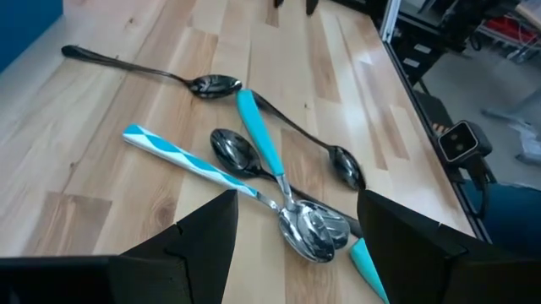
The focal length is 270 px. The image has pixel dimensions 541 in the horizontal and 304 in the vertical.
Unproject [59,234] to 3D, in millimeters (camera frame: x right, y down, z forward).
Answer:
(-135, 50, 172)

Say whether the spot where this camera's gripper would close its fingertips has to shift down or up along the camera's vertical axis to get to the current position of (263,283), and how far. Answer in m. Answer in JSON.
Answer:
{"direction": "down", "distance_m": 0.073}

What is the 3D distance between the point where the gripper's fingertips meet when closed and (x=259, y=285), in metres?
0.114

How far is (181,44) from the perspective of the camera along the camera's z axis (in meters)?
0.331

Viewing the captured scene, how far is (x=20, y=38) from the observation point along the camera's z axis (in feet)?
0.767

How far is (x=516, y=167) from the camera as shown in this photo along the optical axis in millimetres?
2337

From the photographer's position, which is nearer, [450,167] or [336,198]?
[336,198]

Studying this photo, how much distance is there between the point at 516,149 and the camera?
2.545m

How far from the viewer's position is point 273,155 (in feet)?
0.835

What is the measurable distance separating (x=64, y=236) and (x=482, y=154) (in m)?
0.421

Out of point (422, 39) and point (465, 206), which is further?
point (422, 39)

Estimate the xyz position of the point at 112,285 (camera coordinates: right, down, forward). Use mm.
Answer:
(-21, 17, 36)

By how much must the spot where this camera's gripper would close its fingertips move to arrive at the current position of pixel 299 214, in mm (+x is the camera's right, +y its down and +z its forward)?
(10, 28, 104)

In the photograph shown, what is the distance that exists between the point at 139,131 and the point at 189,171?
5.3 centimetres

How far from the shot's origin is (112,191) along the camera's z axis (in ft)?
0.651

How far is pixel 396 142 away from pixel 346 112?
76 mm

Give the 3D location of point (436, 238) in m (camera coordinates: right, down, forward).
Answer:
(0.040, 0.020, 0.066)

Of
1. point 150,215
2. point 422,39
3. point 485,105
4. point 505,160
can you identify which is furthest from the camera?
point 485,105

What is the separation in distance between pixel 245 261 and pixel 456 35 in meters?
0.784

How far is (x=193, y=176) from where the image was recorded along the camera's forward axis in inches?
8.99

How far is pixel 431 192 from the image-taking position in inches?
12.63

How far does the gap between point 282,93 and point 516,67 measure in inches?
217.16

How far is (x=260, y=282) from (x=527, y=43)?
5148 millimetres

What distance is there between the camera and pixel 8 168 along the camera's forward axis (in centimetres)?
18.4

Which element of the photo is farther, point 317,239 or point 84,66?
point 84,66

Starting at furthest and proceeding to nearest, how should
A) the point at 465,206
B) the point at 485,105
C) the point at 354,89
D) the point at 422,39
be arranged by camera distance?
the point at 485,105 > the point at 422,39 > the point at 354,89 > the point at 465,206

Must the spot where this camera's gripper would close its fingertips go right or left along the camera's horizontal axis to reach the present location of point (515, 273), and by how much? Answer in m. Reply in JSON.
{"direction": "right", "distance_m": 0.030}
